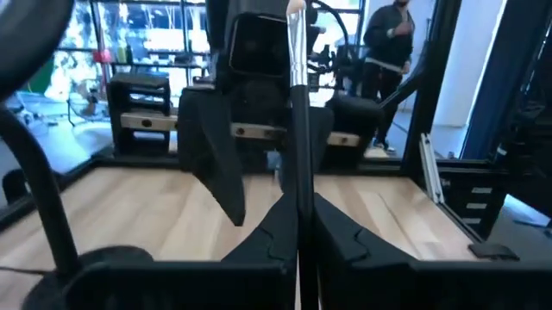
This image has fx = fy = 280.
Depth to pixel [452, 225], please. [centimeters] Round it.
48
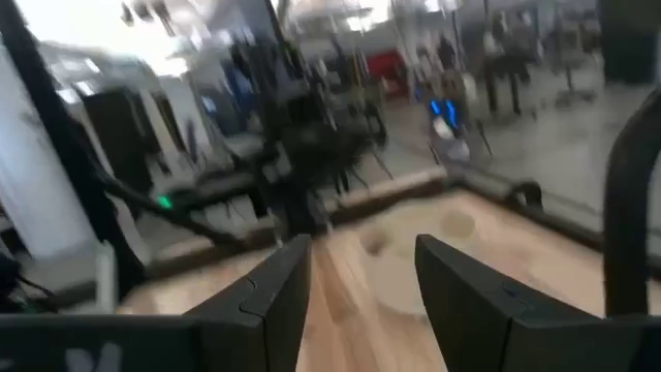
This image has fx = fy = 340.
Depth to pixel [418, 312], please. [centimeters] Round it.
41
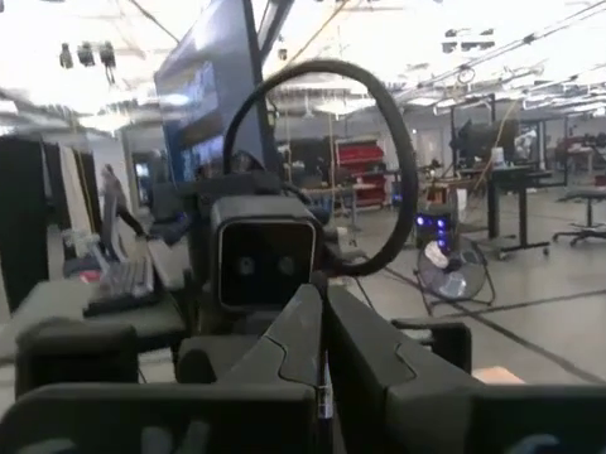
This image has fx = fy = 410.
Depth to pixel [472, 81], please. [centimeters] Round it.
467
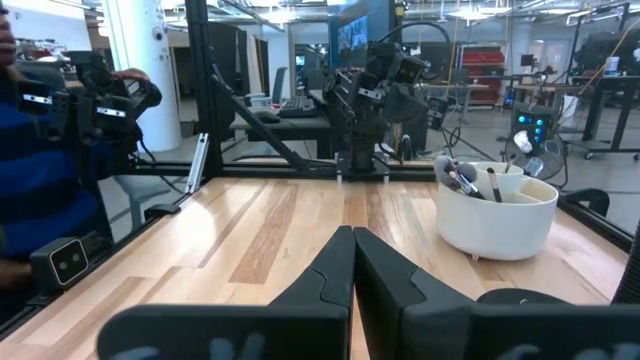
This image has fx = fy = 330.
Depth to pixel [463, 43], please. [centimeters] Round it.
434
